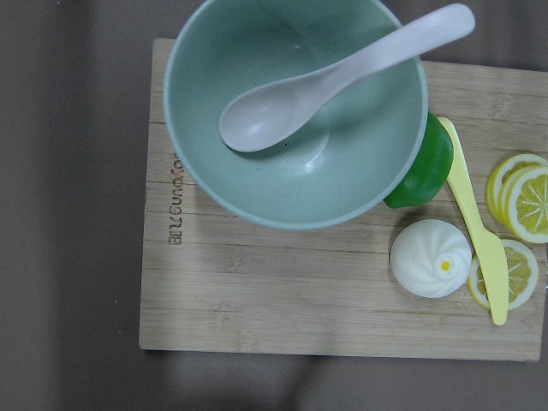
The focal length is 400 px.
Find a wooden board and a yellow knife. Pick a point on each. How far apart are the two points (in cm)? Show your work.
Wooden board: pixel (258, 292), depth ≈ 30.9 cm
Yellow knife: pixel (475, 232), depth ≈ 31.4 cm
Gap in the image plane ≈ 17.8 cm
Depth gap = 31.4 - 30.9 = 0.5 cm
Total distance = √(gap in the image plane² + depth gap²) = √(17.8² + 0.5²) = 17.8 cm
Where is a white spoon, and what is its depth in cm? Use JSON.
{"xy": [334, 81], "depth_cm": 21.9}
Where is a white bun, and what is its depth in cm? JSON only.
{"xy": [430, 258], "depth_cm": 28.5}
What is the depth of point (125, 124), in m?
0.31
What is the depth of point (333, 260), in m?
0.31
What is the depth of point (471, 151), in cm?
31.7
